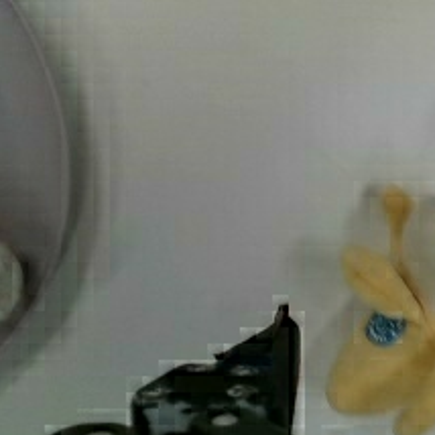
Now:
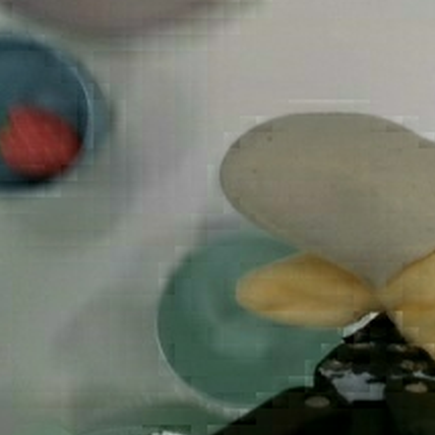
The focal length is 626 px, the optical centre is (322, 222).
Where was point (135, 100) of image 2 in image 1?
out of view
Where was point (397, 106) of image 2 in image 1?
out of view
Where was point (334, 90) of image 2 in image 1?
out of view
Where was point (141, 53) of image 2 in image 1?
out of view
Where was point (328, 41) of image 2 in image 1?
out of view
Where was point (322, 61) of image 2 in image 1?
out of view
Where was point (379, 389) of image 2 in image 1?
on the gripper
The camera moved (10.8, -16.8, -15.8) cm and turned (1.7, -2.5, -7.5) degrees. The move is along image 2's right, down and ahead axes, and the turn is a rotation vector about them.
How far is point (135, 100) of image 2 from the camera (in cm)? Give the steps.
Same point in image 1: out of view, so can't triangulate
Depth by eye: about 49.0 cm
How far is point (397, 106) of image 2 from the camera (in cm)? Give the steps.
Same point in image 1: out of view, so can't triangulate
Depth by eye: about 48.1 cm
